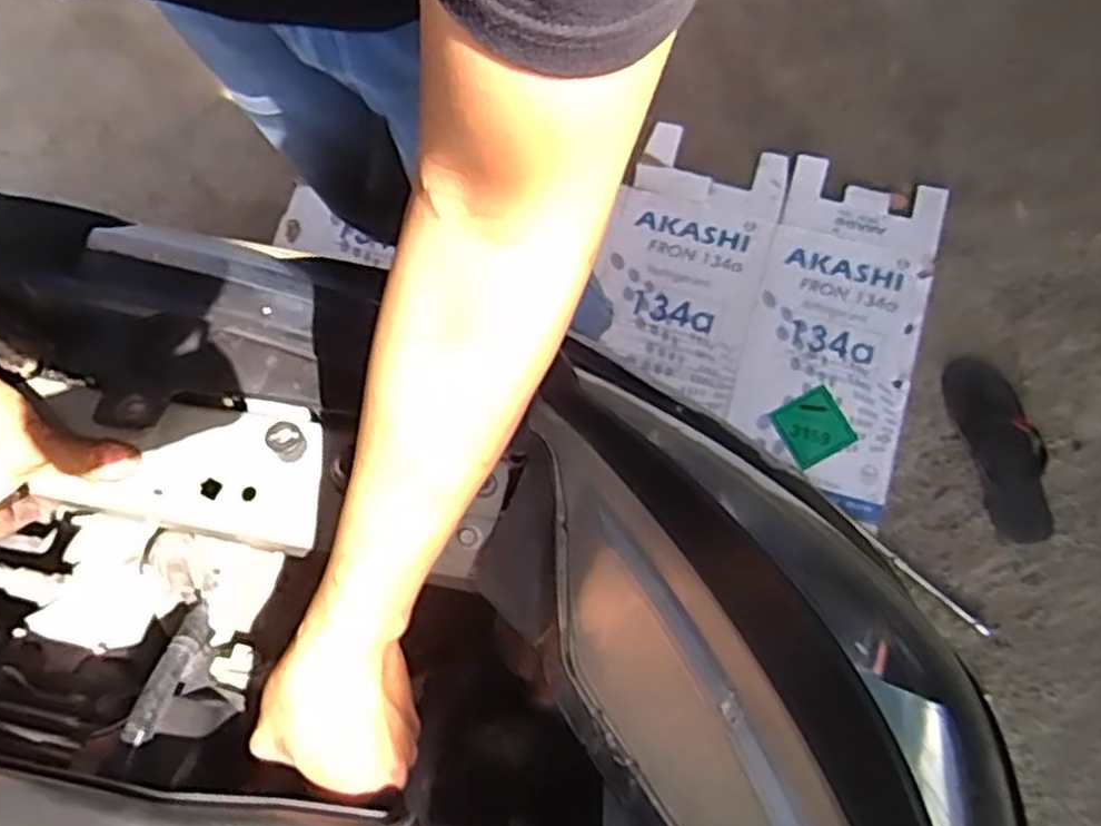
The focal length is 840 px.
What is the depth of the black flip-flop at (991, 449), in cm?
121.4
